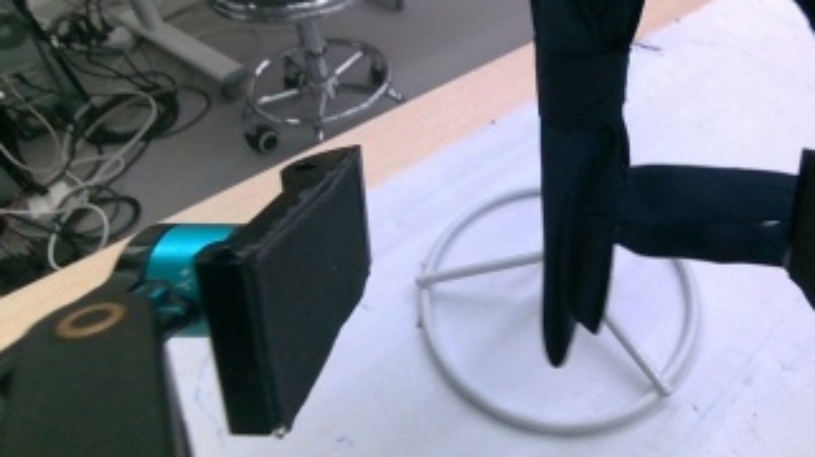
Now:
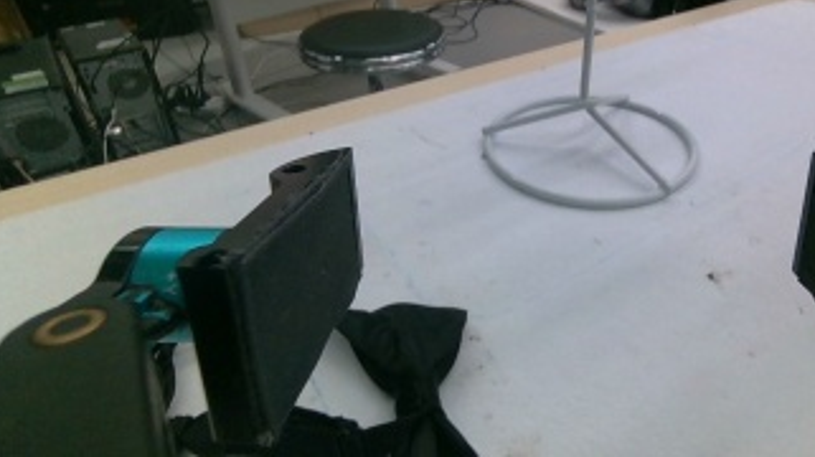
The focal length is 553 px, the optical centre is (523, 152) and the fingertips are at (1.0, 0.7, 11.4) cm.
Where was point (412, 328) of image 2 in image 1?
out of view
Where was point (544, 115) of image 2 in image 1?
[491, 266]
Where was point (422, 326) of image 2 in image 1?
out of view
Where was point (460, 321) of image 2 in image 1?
out of view
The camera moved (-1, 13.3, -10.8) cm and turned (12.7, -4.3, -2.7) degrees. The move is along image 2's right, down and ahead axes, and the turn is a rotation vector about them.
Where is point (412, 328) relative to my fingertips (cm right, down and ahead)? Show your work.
Same point in image 1: out of view, so can't triangulate
Estimated depth: about 21.4 cm
Right of the camera = (x - centre x) * depth / focal length = (412 - 523) * 21.4 / 553 = -4.3 cm
Down from the camera = (y - centre y) * depth / focal length = (328 - 152) * 21.4 / 553 = 6.8 cm
Offset = (right, down, depth) - fingertips = (-4.3, 6.8, 21.4) - (1.0, 0.7, 11.4) = (-5.3, 6.1, 10.0) cm
Between the fingers? no
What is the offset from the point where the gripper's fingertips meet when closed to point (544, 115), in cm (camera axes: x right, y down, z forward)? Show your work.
Same point in image 1: (491, 266)
Lens distortion: small
Corrected for the turn = (491, 266) rotated by (-12.7, 4.3, 2.7) degrees = (523, 401)
Parallax in y = 401 - 115 = 286 px
Pixels from centre = 401 - 152 = 249 px
Depth = (focal length * move down - pixels from centre * move ahead) / parallax = (553 * 13.3 - 249 * (-10.8)) / 286 = (7354.9 - (-2689.2)) / 286 = 10044.1 / 286 = 35.1 cm
Right of the camera = (x - centre x) * depth / focal length = (544 - 523) * 35.1 / 553 = 1.3 cm
Down from the camera = (y - centre y) * depth / focal length = (115 - 152) * 35.1 / 553 = -2.3 cm
Offset = (right, down, depth) - fingertips = (1.3, -2.3, 35.1) - (1.0, 0.7, 11.4) = (0.3, -3.0, 23.7) cm
Between the fingers? no
